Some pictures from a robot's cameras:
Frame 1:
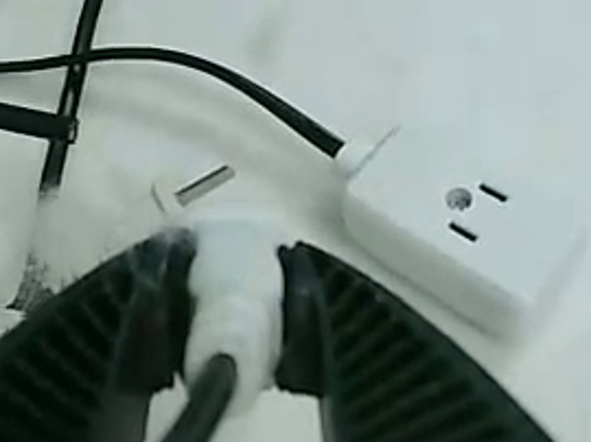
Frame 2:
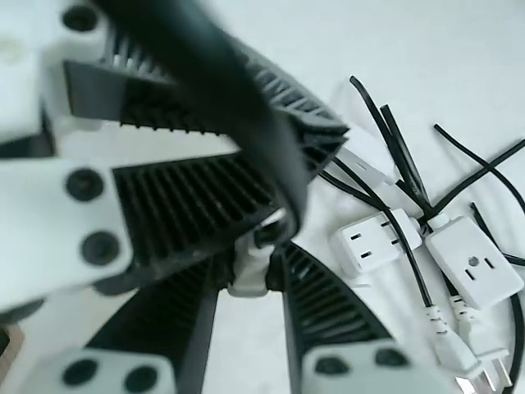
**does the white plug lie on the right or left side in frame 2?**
right

